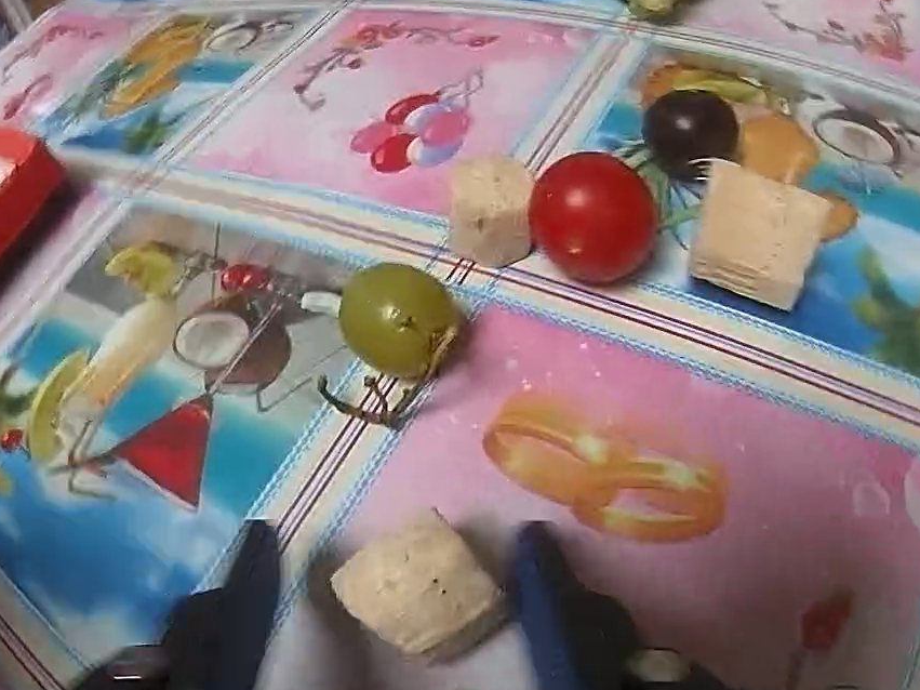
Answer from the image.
For someone facing the camera, would it be right to tell them the beige block @ <758, 230> is on their left compared to the tomato @ <596, 216>? yes
To push the tomato @ <596, 216> toward the beige block @ <758, 230>, should I put my hand on the right or left side of the tomato @ <596, 216>, as seen from the camera? left
